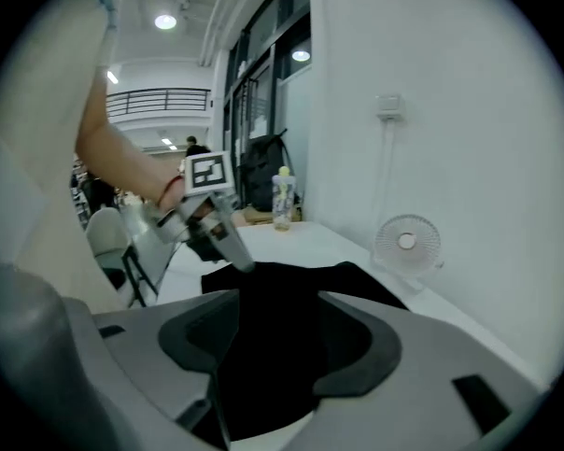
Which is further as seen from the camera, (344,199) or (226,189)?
(344,199)

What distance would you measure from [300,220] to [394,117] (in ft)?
1.964

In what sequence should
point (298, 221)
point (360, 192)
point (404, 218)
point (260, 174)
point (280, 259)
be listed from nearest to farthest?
point (404, 218) < point (280, 259) < point (360, 192) < point (260, 174) < point (298, 221)

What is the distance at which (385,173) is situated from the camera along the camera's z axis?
0.400 meters

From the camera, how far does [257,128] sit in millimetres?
1761

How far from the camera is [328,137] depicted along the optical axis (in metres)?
0.551

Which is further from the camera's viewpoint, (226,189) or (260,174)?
(260,174)

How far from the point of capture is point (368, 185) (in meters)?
0.461

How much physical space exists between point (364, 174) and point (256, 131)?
1.887m

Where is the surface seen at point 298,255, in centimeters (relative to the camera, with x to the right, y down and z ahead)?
(4.8, 8.9, 41.1)

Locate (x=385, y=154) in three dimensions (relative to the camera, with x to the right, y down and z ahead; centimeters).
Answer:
(34.9, -23.9, 38.5)

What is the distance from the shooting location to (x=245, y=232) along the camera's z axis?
542mm

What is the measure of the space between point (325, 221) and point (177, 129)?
504.9 cm

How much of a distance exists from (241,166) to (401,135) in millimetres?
665

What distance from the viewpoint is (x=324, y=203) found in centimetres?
64.7

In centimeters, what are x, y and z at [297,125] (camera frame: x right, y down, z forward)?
(14.3, -91.7, 113.2)

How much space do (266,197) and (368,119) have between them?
525mm

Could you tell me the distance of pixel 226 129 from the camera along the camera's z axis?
3268 millimetres

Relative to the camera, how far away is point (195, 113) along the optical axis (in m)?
2.993

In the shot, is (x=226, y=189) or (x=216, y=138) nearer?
(x=226, y=189)

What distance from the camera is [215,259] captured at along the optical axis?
0.220 meters

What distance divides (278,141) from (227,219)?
2.166 feet

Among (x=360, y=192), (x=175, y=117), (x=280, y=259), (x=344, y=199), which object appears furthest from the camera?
(x=175, y=117)
